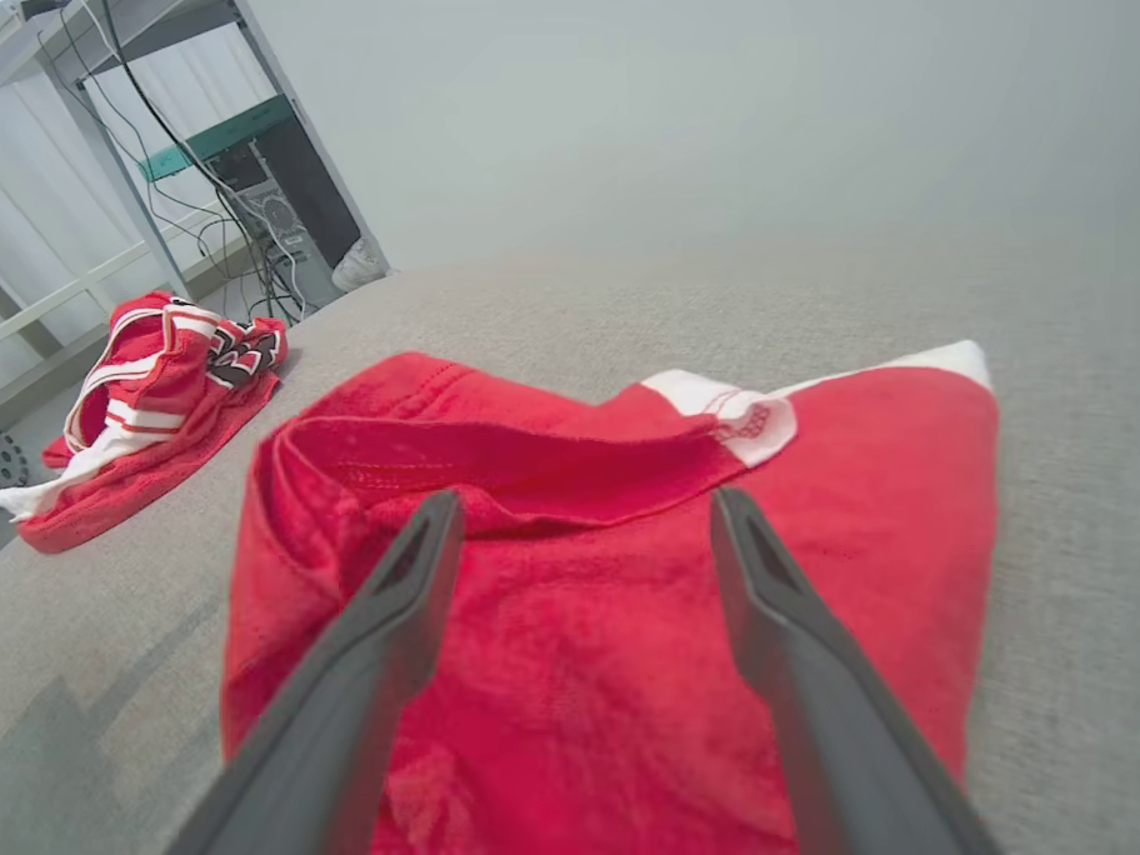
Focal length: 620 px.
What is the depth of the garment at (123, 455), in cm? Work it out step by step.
Physical size: about 16.7 cm
Edge pixels: (59, 552), (218, 315)
Size in pixels = sqrt((218 - 59)^2 + (552 - 315)^2) = 285 px
Distance = focal length * physical size / size in pixels = 620 * 16.7 / 285 = 36.3 cm
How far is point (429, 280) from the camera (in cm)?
51.3
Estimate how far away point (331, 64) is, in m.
0.784
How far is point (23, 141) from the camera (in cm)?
199.5
